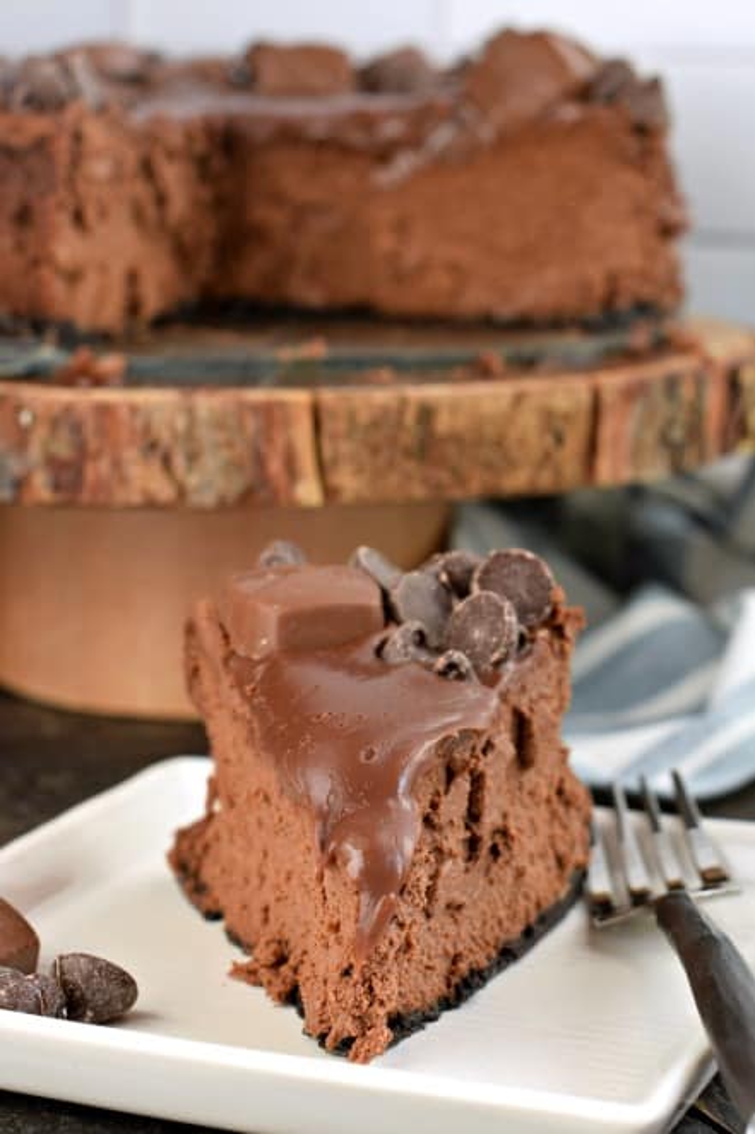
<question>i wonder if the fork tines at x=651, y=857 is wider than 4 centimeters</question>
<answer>no</answer>
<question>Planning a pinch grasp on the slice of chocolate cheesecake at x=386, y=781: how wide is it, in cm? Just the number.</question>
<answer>8.3</answer>
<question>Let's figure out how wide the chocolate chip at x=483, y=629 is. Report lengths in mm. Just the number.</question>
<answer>14</answer>
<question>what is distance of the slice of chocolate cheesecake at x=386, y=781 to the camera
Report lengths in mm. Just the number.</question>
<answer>478</answer>
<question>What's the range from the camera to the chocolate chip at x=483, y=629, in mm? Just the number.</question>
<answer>510</answer>
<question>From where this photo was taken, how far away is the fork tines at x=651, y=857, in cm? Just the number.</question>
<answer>54.9</answer>
